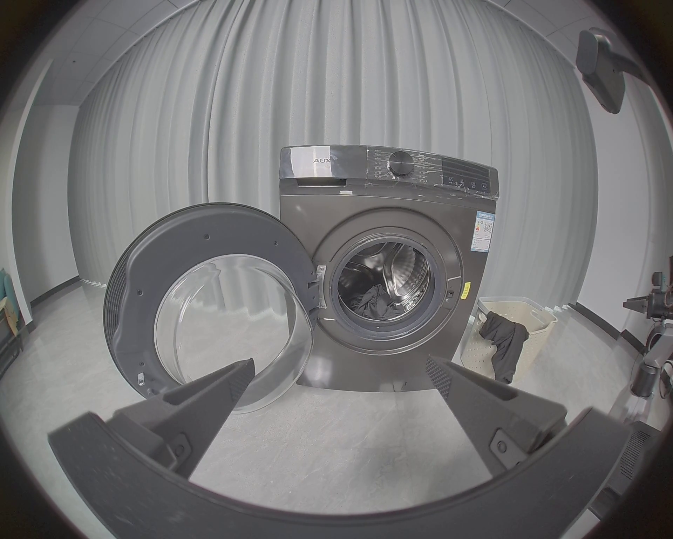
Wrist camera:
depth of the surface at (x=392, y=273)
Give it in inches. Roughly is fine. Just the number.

31

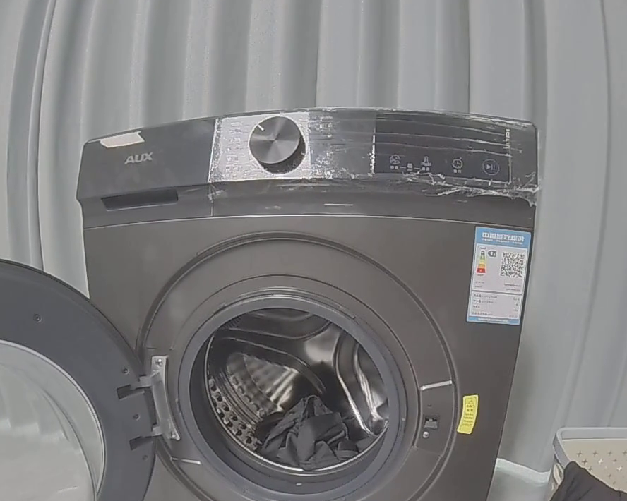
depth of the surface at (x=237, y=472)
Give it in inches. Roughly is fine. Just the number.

19

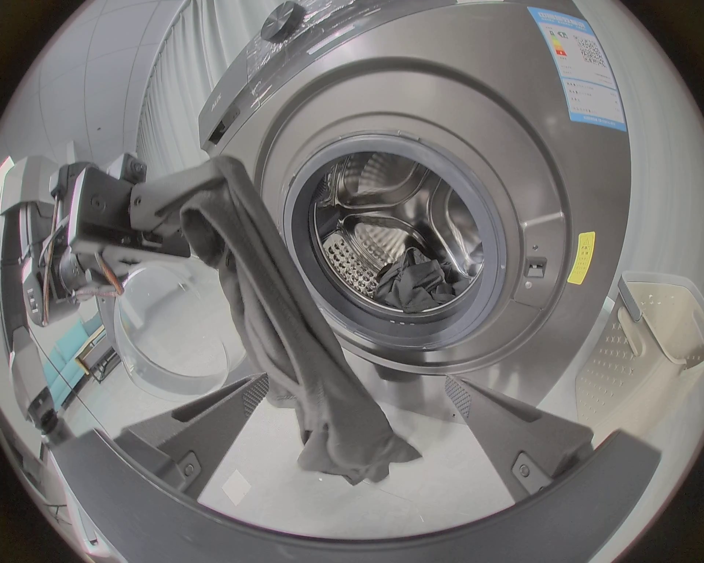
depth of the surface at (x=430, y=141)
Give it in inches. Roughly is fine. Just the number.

6

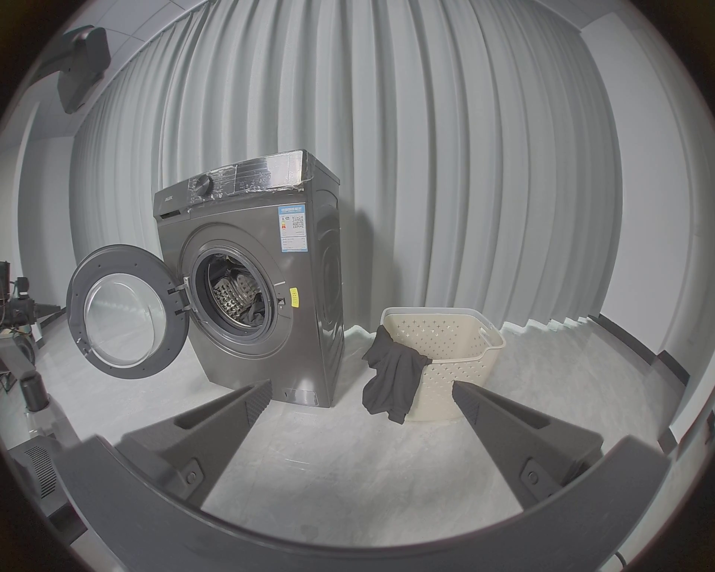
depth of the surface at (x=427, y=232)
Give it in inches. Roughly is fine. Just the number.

37

